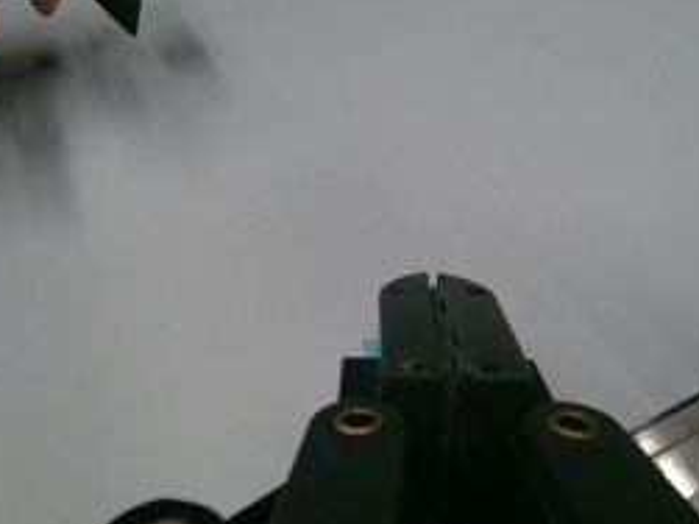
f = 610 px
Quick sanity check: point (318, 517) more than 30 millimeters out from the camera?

Yep

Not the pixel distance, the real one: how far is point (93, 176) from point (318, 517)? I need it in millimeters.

258

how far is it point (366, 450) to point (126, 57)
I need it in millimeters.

336

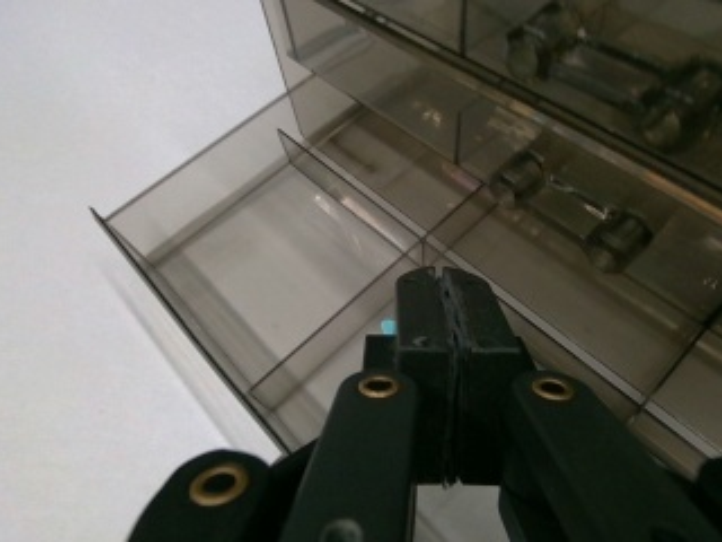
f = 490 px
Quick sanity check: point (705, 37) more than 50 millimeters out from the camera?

Yep

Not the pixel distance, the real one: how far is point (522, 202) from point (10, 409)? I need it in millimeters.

162

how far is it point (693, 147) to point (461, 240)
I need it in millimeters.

91

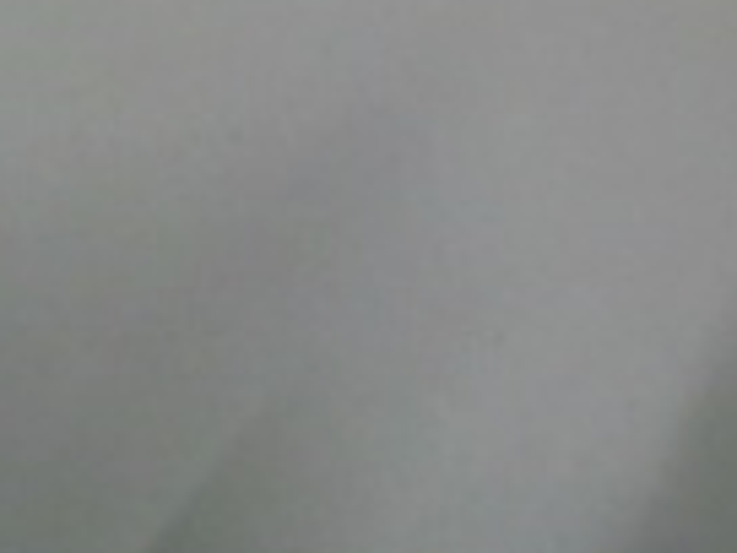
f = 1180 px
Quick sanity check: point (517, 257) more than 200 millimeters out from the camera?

Nope

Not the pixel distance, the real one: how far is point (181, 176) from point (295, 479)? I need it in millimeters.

45

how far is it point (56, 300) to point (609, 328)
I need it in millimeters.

69

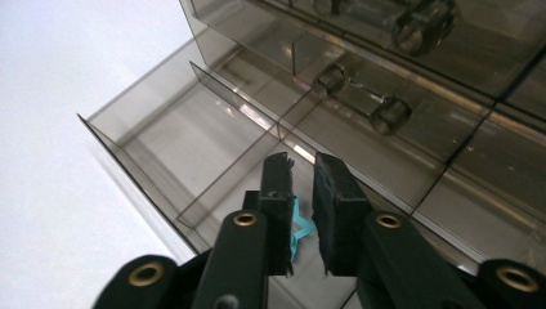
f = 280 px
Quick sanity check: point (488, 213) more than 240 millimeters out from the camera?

Nope

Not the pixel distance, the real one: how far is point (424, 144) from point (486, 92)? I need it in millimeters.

31

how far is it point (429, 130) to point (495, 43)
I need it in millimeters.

35

